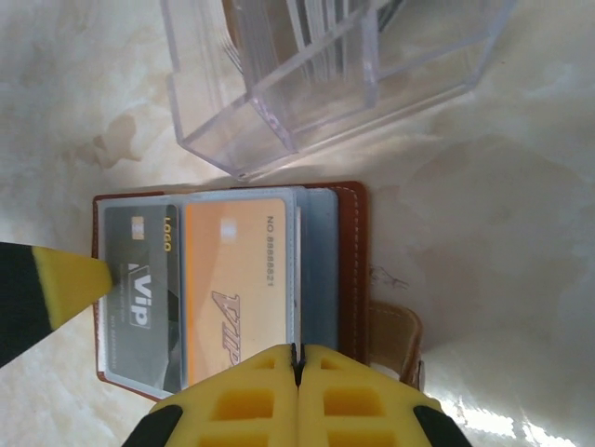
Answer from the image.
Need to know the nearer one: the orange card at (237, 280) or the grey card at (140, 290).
That would be the orange card.

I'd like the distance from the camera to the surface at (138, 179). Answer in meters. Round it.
Depth: 0.19 m.

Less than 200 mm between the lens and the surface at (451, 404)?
yes

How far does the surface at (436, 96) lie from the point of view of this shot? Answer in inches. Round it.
Somewhere near 4 in.

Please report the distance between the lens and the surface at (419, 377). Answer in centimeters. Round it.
Looks like 12 cm.

